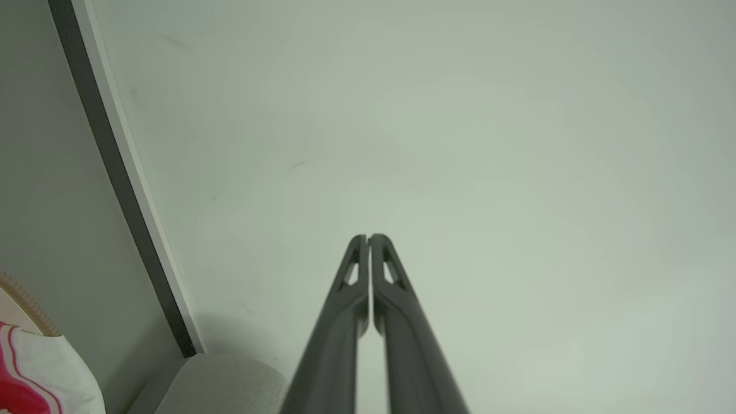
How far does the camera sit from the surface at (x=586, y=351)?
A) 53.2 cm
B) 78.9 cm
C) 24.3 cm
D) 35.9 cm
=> B
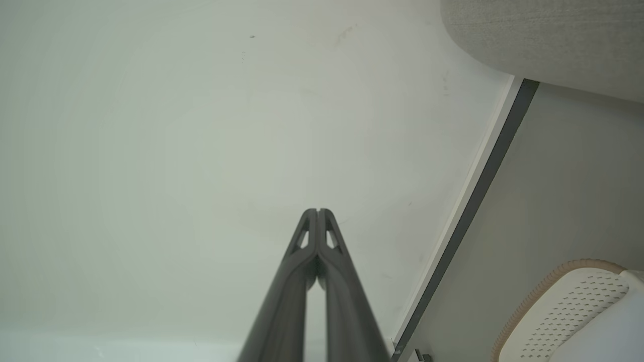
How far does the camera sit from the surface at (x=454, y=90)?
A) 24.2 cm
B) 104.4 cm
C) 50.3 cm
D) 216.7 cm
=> C
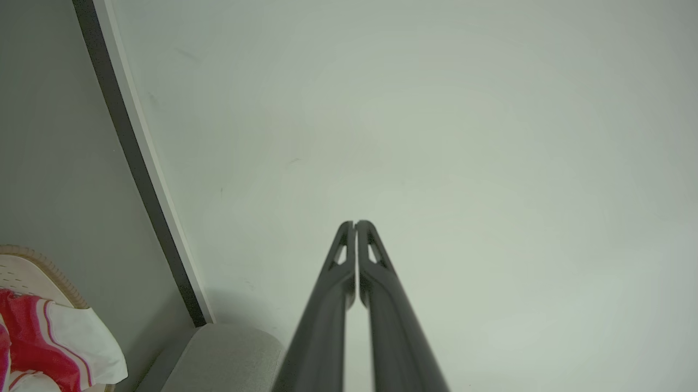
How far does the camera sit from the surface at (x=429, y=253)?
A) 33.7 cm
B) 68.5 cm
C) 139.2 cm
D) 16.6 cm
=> B
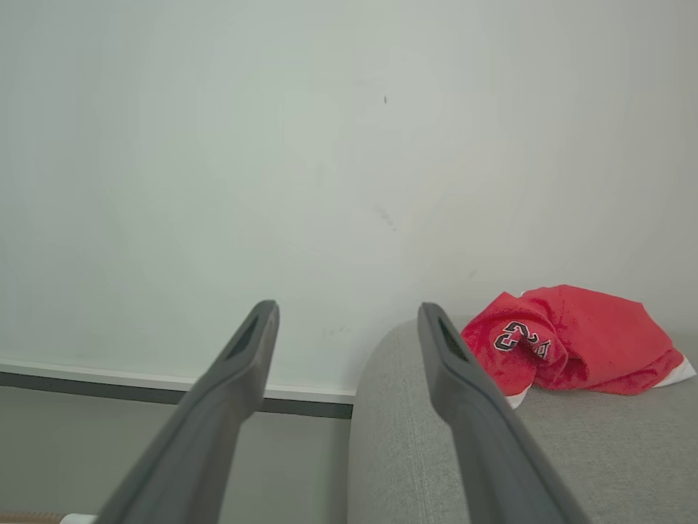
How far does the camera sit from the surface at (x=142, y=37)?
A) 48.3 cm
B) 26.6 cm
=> A
